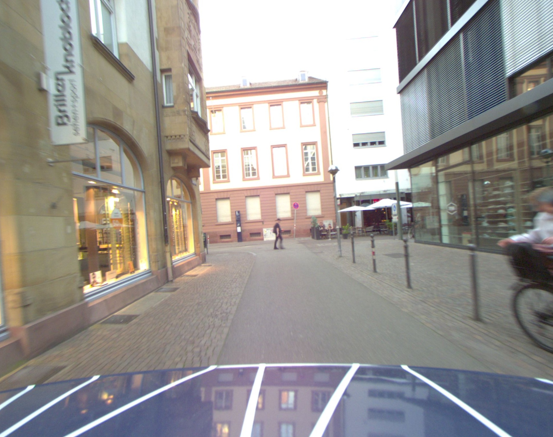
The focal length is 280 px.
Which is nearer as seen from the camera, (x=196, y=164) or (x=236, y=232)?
(x=196, y=164)

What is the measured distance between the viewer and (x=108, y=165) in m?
6.89

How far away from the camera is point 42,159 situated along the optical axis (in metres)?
3.67

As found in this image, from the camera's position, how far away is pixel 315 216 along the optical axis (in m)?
25.0

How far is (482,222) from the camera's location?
25.2 metres

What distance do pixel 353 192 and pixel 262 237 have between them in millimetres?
9112

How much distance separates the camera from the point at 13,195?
3.19 m

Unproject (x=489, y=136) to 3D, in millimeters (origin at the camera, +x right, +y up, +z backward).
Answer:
(6519, 2486, -8893)

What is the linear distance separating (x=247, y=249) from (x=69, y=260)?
1450 cm

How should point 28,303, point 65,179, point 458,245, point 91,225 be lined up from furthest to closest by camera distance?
point 458,245 → point 91,225 → point 65,179 → point 28,303

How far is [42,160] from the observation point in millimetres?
3690

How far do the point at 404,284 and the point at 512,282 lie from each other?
3.67 m

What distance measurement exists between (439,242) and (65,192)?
50.7 ft

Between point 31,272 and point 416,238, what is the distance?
14349 mm

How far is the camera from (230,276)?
889cm

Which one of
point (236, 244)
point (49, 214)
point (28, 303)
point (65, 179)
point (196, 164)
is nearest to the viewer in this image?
point (28, 303)

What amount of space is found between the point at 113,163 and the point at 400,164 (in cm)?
1182

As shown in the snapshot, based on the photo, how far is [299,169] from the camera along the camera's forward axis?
25044 millimetres

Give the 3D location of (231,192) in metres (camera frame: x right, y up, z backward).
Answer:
(-4.05, 2.34, -24.89)

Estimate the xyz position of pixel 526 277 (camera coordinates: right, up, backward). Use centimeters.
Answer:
(255, -60, -295)

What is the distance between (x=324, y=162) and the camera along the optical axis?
25.0 metres

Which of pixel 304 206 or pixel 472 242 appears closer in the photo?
pixel 472 242

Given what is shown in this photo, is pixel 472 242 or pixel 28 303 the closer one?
pixel 28 303
